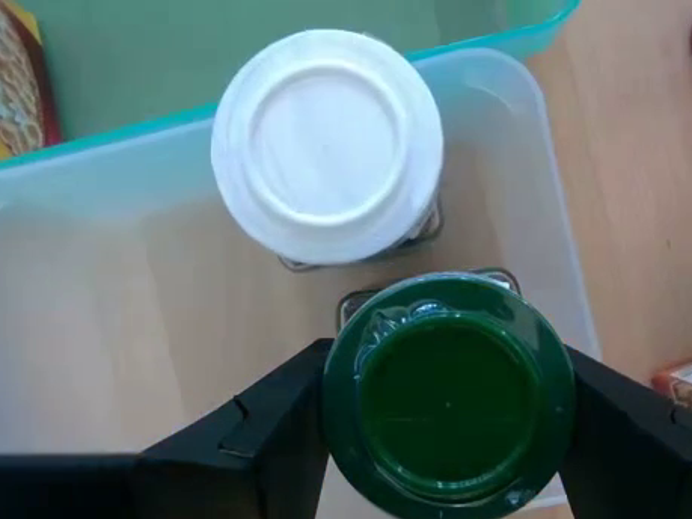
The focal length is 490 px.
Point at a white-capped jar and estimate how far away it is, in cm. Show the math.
Pixel: (327, 144)
Opposite edges: (290, 35), (364, 258)
Apparent size = √((364 - 290)² + (258 - 35)²) = 235 px
Real size ≈ 4.3 cm
Distance from the camera = focal length × real size / apparent size = 490 × 4.3 / 235 = 9.0 cm
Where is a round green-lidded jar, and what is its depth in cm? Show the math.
Pixel: (447, 396)
Opposite edges: (322, 406), (575, 392)
Apparent size = √((575 - 322)² + (406 - 392)²) = 253 px
Real size ≈ 4.4 cm
Distance from the camera = focal length × real size / apparent size = 490 × 4.4 / 253 = 8.5 cm
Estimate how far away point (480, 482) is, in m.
0.081
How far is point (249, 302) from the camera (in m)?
0.204
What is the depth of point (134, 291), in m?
0.206
